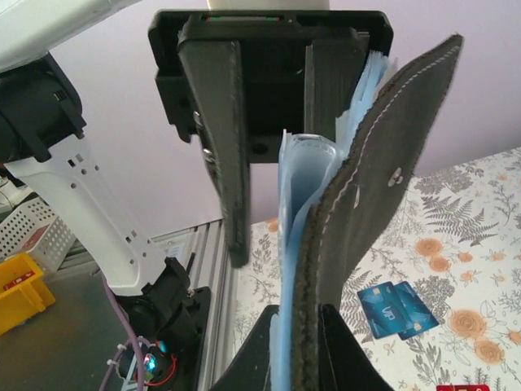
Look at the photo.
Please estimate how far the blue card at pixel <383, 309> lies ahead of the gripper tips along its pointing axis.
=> About 30.7 centimeters.
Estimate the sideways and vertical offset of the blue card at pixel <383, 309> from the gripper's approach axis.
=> 11.0 centimeters to the right, 27.8 centimeters down.
